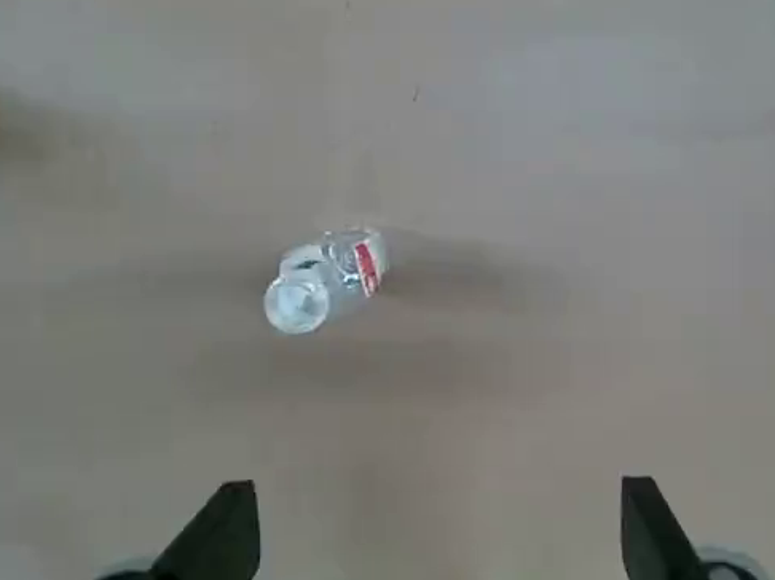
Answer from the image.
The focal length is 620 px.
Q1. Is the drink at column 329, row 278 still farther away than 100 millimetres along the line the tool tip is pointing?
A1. Yes

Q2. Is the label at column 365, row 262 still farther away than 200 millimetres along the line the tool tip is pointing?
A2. Yes

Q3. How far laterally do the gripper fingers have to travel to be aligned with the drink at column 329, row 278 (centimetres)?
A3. left: 9.8

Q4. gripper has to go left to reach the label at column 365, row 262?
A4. Yes

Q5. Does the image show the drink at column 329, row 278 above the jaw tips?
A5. Yes

